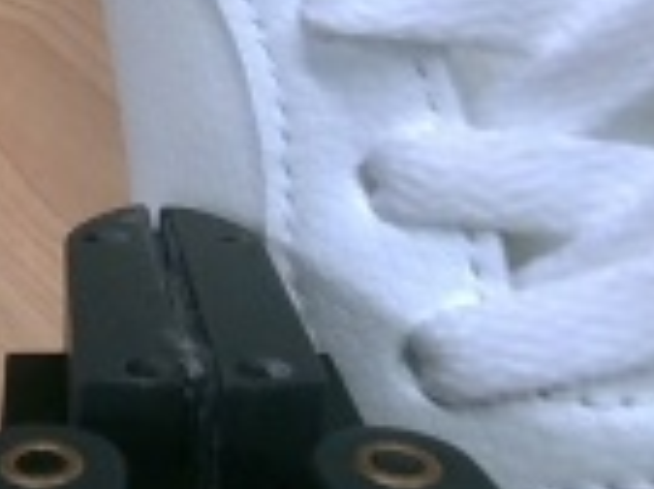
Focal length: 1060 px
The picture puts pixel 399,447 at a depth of 77 millimeters.
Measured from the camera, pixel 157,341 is 83 millimeters away.
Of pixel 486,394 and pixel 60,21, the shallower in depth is pixel 486,394.
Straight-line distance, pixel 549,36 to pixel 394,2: 16 millimeters.
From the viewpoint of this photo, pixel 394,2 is 116 millimeters away.
